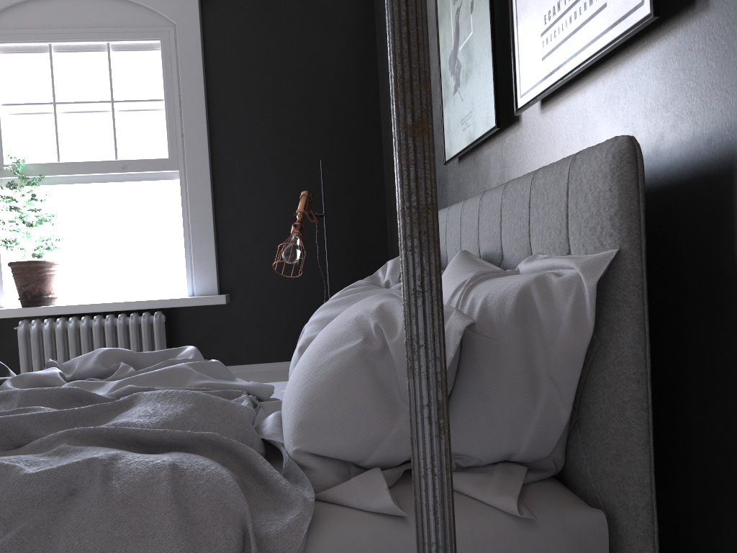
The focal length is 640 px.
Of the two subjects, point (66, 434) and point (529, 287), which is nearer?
point (529, 287)

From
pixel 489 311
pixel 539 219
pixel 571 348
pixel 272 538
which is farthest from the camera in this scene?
pixel 539 219

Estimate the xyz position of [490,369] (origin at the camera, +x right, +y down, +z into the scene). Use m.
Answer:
(0.27, 0.18, 1.40)

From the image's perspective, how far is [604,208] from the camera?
1255 millimetres

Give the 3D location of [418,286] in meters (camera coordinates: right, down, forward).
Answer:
(0.04, 0.00, 0.51)

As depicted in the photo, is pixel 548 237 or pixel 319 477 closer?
pixel 319 477

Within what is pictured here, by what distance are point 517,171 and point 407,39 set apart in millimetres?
1740

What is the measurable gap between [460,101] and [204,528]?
6.66ft

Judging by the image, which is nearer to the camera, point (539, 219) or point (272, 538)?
point (272, 538)

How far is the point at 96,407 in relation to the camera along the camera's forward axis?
180 centimetres

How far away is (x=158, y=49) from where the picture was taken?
4.96 metres

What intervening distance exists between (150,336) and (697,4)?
439 centimetres

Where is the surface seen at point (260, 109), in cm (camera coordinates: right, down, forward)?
(-87, -145, 515)

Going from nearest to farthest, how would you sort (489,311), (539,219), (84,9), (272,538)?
(272,538) < (489,311) < (539,219) < (84,9)

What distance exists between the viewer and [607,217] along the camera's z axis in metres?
1.25

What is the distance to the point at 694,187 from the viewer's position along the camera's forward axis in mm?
1220

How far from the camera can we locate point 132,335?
15.5 ft

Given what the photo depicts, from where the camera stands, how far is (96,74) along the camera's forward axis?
16.1ft

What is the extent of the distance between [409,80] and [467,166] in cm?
234

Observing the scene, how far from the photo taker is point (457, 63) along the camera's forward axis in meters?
2.65

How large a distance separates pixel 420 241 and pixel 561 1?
55.0 inches

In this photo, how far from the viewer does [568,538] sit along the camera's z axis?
1.23m

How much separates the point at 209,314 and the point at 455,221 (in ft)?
10.6
